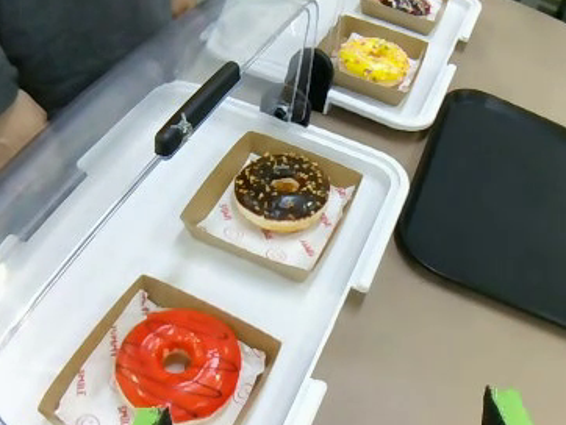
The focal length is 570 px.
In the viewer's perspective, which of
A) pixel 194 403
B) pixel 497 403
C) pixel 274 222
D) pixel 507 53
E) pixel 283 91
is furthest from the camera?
pixel 507 53

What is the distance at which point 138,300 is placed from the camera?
455 mm

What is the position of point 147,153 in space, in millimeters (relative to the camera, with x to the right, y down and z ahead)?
(-86, -38, 352)

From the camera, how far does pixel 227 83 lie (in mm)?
360

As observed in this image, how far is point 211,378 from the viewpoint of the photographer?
1.320 feet

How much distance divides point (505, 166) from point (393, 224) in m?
0.212

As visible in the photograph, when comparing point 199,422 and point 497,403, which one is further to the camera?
point 199,422

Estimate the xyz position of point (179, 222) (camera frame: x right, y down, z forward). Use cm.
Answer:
(-9.9, 0.9, 53.2)

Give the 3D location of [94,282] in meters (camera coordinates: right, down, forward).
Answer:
(-0.166, 0.060, 0.477)

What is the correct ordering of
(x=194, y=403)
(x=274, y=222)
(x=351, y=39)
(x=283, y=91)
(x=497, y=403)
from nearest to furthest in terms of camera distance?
(x=497, y=403)
(x=194, y=403)
(x=274, y=222)
(x=283, y=91)
(x=351, y=39)

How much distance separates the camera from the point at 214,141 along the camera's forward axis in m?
0.614

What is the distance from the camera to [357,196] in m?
0.584

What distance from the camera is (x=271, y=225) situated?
0.522 m

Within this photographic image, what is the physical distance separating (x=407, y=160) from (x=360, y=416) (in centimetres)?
32.1

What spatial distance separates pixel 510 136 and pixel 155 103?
499mm

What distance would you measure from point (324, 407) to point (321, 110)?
1.205ft

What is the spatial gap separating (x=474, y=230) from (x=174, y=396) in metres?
0.361

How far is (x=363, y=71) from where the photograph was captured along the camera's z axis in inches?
27.82

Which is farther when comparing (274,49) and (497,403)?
(274,49)

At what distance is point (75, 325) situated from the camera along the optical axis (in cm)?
44.6

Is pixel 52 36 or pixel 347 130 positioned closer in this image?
pixel 52 36

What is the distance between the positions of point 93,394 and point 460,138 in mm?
520

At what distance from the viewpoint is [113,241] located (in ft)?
1.670
